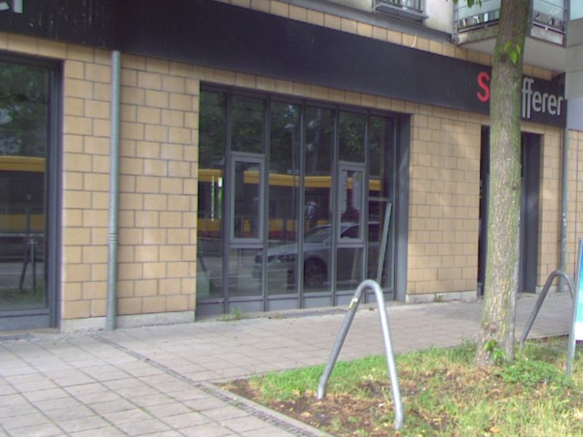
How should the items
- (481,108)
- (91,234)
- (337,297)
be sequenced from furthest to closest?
1. (481,108)
2. (337,297)
3. (91,234)

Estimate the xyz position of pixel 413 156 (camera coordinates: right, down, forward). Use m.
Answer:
(1.96, -0.96, 11.20)

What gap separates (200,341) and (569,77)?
4.64m

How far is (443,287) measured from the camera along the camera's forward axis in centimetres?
1159

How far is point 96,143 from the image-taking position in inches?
337

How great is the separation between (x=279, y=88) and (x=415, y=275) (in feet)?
12.0

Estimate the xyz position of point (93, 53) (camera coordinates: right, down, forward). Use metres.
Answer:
(-2.21, -1.80, 8.48)

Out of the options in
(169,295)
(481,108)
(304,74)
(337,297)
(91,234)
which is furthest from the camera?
(481,108)

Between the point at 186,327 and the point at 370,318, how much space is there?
8.17 feet

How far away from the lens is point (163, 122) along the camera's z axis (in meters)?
8.93

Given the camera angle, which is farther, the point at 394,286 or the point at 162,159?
the point at 394,286

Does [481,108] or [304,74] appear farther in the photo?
[481,108]

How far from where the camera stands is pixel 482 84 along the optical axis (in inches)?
465

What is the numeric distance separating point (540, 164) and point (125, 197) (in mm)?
8044

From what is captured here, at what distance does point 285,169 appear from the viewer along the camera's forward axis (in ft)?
72.9

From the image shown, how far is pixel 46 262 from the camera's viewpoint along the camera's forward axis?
343 inches

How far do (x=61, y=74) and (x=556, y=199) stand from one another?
9172 millimetres

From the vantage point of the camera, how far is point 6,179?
15469mm

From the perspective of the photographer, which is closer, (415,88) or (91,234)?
(91,234)

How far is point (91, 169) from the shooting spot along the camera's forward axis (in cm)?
849

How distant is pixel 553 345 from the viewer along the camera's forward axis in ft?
24.9

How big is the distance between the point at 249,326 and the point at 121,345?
1.72 m

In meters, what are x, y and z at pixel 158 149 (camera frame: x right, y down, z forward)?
(-1.58, -0.80, 8.91)
